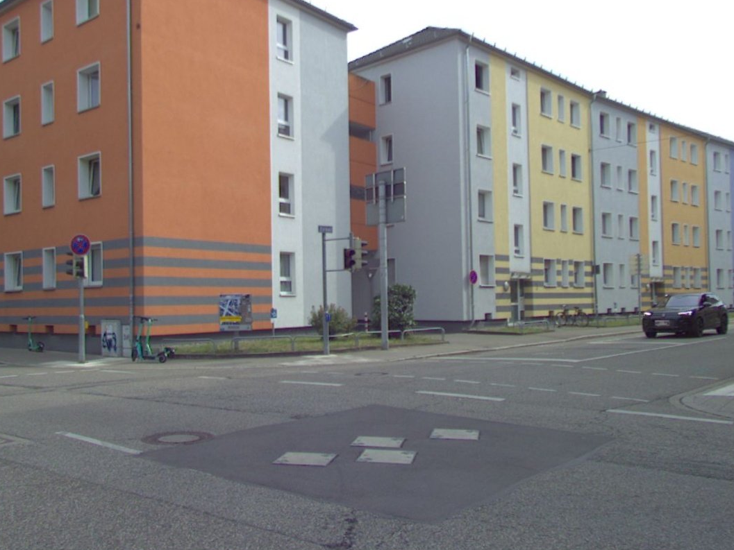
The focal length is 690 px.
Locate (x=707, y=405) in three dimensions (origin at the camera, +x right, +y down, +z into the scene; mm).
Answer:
(5104, 1916, 10954)

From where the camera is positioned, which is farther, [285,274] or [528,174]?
[528,174]

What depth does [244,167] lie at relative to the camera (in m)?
23.0

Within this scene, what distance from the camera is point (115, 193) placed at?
20326 mm

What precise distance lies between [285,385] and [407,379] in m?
2.54

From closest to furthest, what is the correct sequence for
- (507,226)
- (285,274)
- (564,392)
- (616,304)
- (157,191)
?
1. (564,392)
2. (157,191)
3. (285,274)
4. (507,226)
5. (616,304)

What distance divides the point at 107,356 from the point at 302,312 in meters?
7.42

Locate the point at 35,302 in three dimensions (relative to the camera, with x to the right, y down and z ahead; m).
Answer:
(-11.36, 0.91, 22.85)

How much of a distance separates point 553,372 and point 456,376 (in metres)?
2.34

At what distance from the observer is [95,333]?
2073 cm

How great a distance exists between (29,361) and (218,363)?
24.2ft

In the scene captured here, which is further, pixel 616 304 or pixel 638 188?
pixel 638 188

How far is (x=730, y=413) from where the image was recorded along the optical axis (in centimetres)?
1001

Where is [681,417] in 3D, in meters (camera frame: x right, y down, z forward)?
(4.11, 1.84, 9.53)

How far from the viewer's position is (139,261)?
767 inches

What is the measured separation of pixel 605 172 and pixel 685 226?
10594mm

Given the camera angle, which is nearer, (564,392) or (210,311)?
(564,392)

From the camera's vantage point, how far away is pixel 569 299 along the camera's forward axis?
120 feet

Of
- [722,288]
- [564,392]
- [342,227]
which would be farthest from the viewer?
[722,288]

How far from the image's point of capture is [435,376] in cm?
1505

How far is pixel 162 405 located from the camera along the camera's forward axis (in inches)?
432

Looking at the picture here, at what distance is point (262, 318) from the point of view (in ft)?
76.9

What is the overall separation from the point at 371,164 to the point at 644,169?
20355 millimetres
